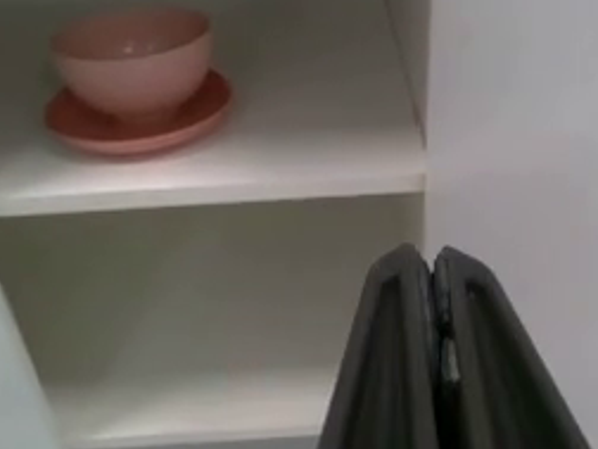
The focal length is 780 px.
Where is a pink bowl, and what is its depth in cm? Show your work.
Location: (112, 62)
Opposite edges: (55, 64), (207, 64)
Apparent size = 207 − 55 = 152 px
Physical size ≈ 12.4 cm
Distance = focal length × physical size / apparent size = 780 × 12.4 / 152 = 63.6 cm
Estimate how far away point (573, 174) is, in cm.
37.0
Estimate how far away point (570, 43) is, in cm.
35.3
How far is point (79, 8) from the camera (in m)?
0.926
